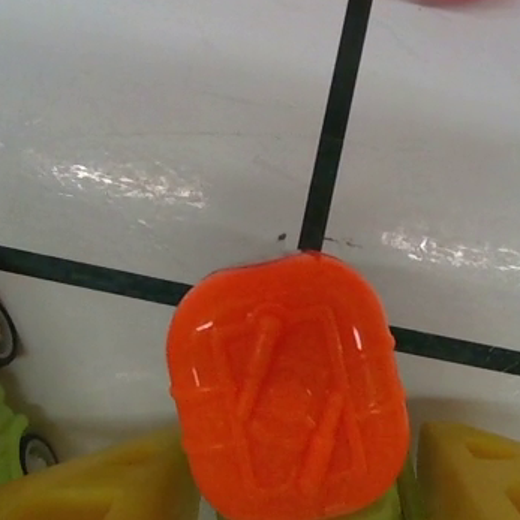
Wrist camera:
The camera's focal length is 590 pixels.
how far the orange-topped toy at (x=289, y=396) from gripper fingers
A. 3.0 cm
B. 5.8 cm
A
